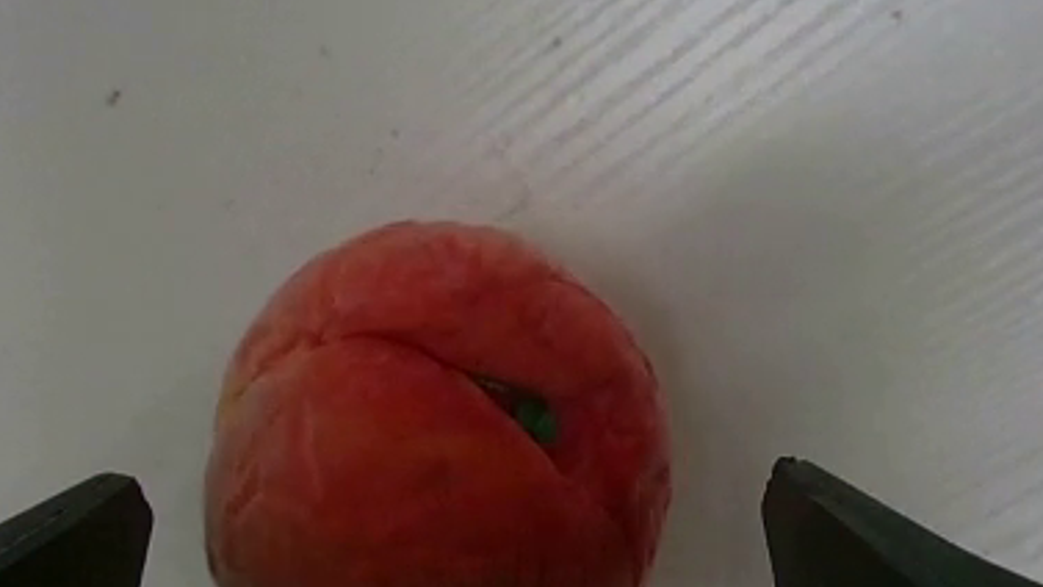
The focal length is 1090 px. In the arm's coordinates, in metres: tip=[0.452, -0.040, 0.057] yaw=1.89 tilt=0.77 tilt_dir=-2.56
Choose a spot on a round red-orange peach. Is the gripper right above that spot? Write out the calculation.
Round red-orange peach: at (438, 488)
Where the gripper would land: (452, 494)
Offset right in the picture ≈ 0.005 m
Offset up in the picture ≈ 0.007 m
Picture right, in the arm's axes = (cos(yaw), sin(yaw)) = (cos(1.89), sin(1.89)) = (-0.314, 0.949)
Picture up, in the arm's axes = (-sin(yaw), cos(yaw)) = (-0.949, -0.314)
Move = offset right × picture right + offset up × picture up = 0.005 × (-0.314, 0.949) + 0.007 × (-0.949, -0.314) = (-0.008, 0.003) m
Target = tip + move = (0.452, -0.040) + (-0.008, 0.003) = (0.444, -0.037) m
Length of the move = √((-0.008)² + 0.003²) = 0.009 m
Lined up (within 0.02 m)? 0.009 < 0.02, so yes
